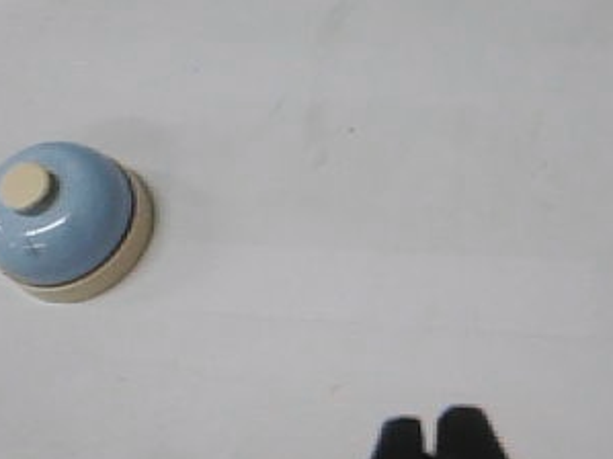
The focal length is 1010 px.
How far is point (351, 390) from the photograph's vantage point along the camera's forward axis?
36.9cm

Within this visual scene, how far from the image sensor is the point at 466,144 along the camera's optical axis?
40.0 centimetres

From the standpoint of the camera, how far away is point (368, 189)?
1.321ft

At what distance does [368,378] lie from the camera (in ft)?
1.213

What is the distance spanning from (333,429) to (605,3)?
20.8cm

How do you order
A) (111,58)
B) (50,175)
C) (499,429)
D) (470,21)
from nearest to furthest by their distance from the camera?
(499,429), (50,175), (470,21), (111,58)

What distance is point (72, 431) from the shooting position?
1.283ft

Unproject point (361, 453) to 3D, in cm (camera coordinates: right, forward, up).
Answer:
(2.0, 35.9, -7.9)

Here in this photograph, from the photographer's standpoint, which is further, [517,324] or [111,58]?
[111,58]

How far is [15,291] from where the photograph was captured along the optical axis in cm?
42.3

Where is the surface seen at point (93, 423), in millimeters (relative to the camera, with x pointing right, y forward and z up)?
(-78, 390, -72)

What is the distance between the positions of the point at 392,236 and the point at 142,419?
115 millimetres

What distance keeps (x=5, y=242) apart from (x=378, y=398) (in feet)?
0.497

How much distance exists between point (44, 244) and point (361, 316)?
0.121 metres

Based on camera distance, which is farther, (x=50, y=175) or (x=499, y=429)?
(x=50, y=175)

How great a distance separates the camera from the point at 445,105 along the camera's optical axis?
41.0 centimetres

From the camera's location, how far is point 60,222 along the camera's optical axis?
0.391 metres

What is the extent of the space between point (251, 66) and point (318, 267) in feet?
0.334

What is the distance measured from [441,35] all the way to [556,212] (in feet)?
0.317

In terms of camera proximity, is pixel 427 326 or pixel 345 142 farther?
pixel 345 142

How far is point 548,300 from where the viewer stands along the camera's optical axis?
364 mm

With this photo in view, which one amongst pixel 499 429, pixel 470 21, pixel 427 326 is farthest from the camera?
pixel 470 21

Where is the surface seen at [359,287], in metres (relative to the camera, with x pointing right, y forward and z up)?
(0.020, 0.386, -0.022)
